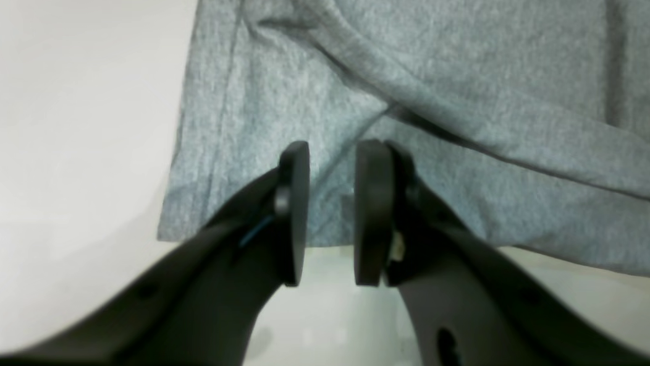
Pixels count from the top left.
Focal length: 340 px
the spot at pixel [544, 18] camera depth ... 26.8 cm
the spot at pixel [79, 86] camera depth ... 15.6 cm
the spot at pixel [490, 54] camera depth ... 24.6 cm
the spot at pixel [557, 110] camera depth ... 25.6 cm
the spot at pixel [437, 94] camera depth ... 21.2 cm
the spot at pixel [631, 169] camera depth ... 27.2 cm
